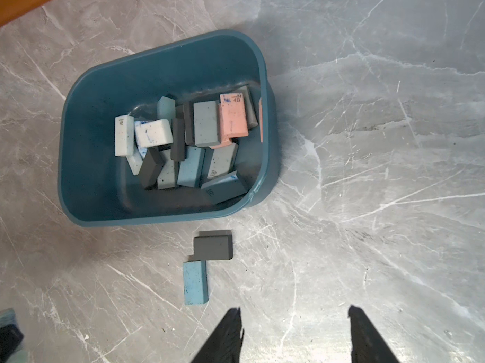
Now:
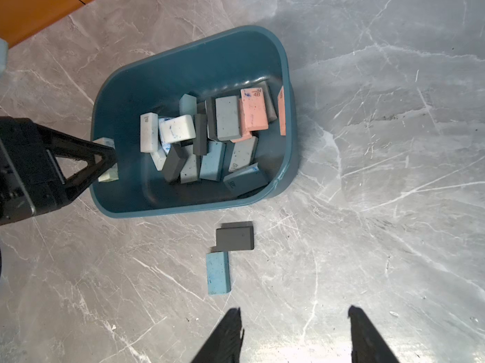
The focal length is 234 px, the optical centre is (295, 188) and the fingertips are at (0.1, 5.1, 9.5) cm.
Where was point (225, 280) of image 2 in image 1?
[202, 290]
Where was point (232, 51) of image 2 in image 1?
[210, 55]
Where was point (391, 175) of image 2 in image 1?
[371, 186]
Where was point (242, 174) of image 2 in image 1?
[220, 182]
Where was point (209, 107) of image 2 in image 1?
[187, 112]
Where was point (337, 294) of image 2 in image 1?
[316, 306]
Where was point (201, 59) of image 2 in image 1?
[179, 62]
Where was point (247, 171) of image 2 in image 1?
[225, 180]
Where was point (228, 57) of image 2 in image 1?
[206, 61]
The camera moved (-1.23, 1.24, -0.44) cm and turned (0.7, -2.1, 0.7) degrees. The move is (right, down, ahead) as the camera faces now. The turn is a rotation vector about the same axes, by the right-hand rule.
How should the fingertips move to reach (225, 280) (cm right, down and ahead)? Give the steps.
Same point in image 1: (202, 290)
Lens distortion: small
With the camera's turn undone = (202, 290) rotated by (-0.7, 2.1, -0.7) degrees = (213, 293)
Shift in y = 293 - 280 = 13 px
Pixels from centre = 293 - 188 = 105 px
Depth = (focal length * move down - pixels from centre * move ahead) / shift = (234 * 1.24 - 105 * (-0.44)) / 13 = (290.16 - (-46.2)) / 13 = 336.36 / 13 = 25.9 cm
Right of the camera ≈ -7.8 cm
Down from the camera ≈ 9.5 cm
Offset = (right, down, depth) - fingertips = (-7.8, 9.5, 25.9) - (0.1, 5.1, 9.5) = (-7.9, 4.4, 16.4) cm
Between the fingers? no
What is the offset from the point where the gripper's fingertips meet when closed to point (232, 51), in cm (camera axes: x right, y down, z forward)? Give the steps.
Same point in image 1: (210, 55)
Lens distortion: small
With the camera's turn undone = (210, 55) rotated by (-0.7, 2.1, -0.7) degrees = (219, 61)
Shift in x = 219 - 232 = -13 px
Pixels from centre = 219 - 295 = -76 px
Depth = (focal length * move right - pixels from centre * move ahead) / shift = (234 * (-1.23) - (-76) * (-0.44)) / (-13) = (-287.82 - 33.44) / (-13) = -321.26 / (-13) = 24.7 cm
Right of the camera ≈ -6.7 cm
Down from the camera ≈ -13.6 cm
Offset = (right, down, depth) - fingertips = (-6.7, -13.6, 24.7) - (0.1, 5.1, 9.5) = (-6.8, -18.7, 15.2) cm
Between the fingers? no
